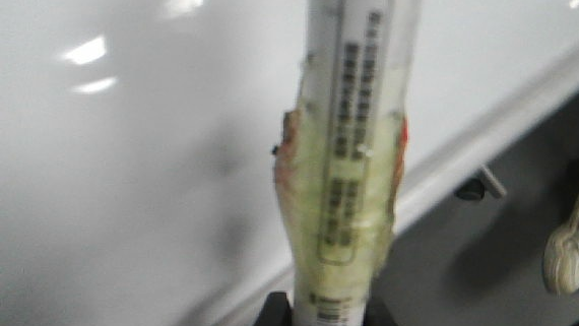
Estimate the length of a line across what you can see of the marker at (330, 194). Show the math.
True size ≈ 1.9 cm
Endpoints: (275, 188), (394, 202)
Size in the image = √((394 − 275)² + (202 − 188)²) = 120 px
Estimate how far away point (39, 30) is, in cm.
10.5
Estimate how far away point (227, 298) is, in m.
0.144
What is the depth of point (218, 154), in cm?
13.2
